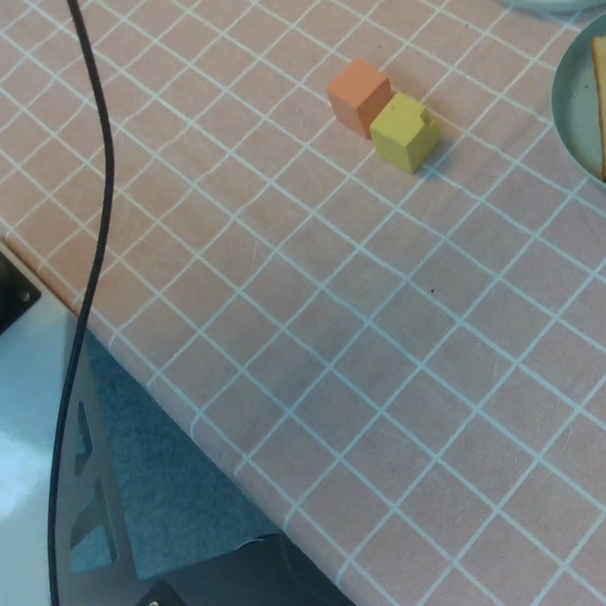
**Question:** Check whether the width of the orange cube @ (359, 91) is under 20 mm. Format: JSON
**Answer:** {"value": false}

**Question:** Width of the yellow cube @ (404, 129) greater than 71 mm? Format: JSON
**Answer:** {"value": false}

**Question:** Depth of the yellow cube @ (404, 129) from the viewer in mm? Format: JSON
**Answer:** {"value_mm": 548}

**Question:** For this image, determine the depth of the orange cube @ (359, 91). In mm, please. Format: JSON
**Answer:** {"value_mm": 568}

